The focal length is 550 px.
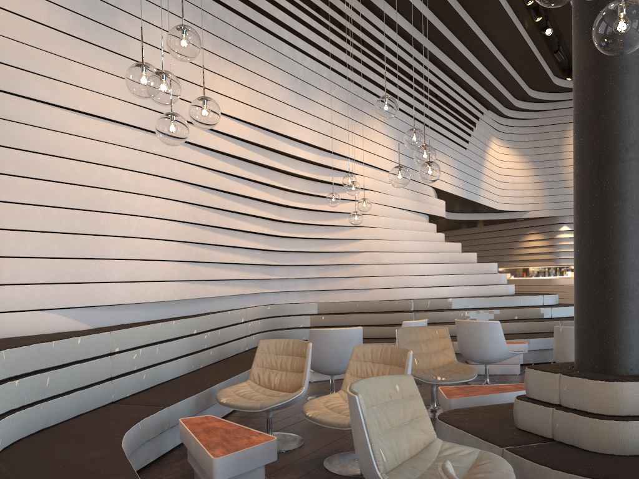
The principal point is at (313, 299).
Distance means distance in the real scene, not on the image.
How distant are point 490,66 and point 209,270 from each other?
29.0 feet

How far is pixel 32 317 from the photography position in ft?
12.3

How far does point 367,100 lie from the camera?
7.92 m

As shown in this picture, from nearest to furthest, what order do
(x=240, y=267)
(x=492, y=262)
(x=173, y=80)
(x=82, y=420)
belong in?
(x=173, y=80) → (x=82, y=420) → (x=240, y=267) → (x=492, y=262)

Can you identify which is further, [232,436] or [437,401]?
[437,401]

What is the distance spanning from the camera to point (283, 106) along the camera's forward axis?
6193 mm

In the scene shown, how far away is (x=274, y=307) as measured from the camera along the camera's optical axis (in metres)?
7.54

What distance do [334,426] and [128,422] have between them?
130 centimetres

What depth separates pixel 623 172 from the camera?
111 inches

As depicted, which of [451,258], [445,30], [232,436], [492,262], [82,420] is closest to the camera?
[232,436]

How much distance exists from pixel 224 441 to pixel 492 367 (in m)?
4.68

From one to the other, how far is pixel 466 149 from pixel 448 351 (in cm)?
776

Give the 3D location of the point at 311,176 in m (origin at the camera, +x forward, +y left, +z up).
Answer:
(6.92, 0.03, 1.54)

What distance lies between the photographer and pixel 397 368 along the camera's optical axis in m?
3.77

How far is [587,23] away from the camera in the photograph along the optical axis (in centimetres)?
289

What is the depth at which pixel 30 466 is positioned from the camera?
8.75 ft

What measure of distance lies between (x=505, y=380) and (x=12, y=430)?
5.26m

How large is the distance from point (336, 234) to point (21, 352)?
16.8 ft

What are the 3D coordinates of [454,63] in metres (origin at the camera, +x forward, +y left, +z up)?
(10.73, -2.76, 4.60)

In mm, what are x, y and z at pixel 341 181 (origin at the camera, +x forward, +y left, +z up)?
(7458, -378, 1598)

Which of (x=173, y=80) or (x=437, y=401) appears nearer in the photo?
(x=173, y=80)

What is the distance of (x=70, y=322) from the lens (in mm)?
4017

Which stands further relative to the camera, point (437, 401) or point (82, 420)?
point (437, 401)
